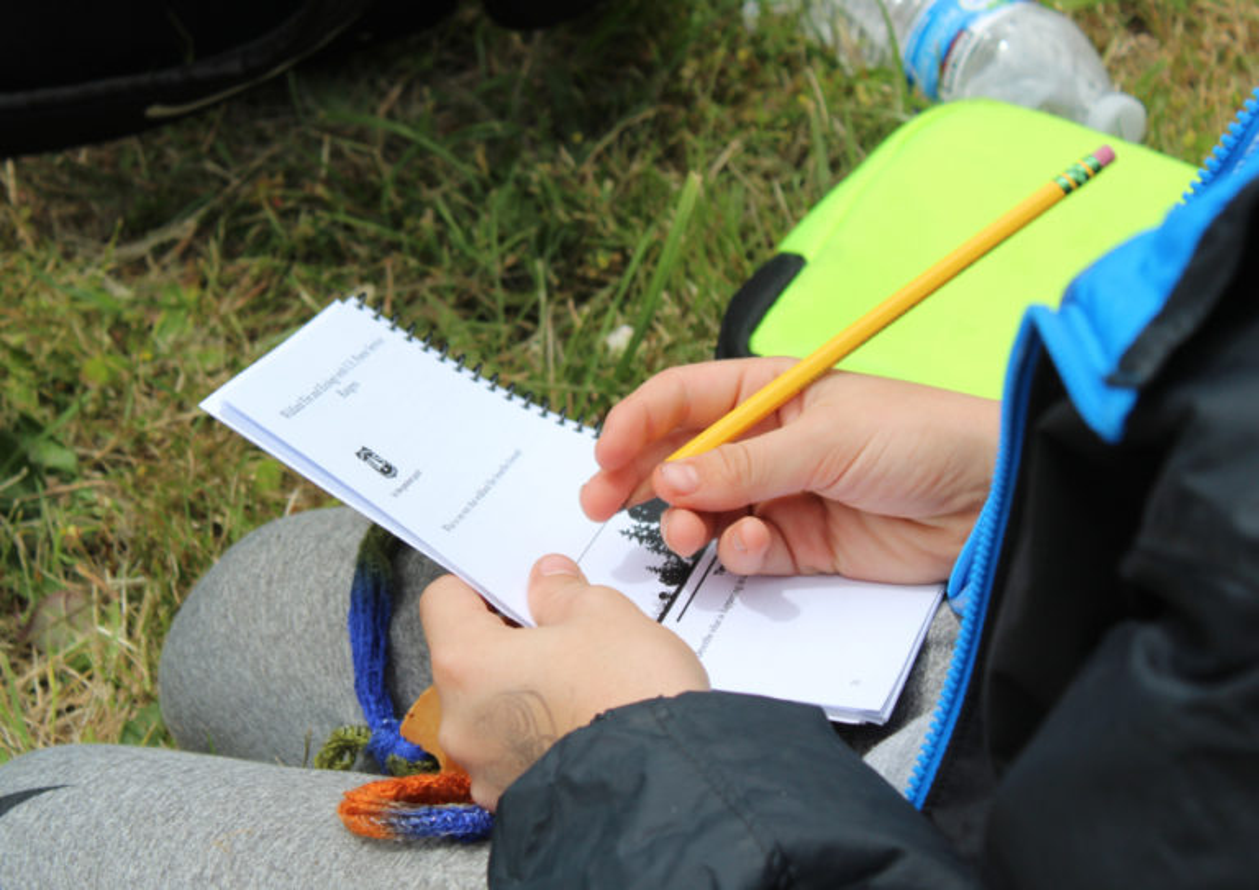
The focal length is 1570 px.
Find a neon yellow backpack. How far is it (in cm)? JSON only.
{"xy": [938, 218], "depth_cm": 55.4}
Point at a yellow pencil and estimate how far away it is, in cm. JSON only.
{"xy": [892, 307], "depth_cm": 47.6}
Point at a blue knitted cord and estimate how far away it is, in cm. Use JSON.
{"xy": [382, 707], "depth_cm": 44.1}
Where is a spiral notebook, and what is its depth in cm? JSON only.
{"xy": [530, 510], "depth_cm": 44.0}
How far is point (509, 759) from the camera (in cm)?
38.6
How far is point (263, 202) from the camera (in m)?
0.71
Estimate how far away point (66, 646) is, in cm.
57.8
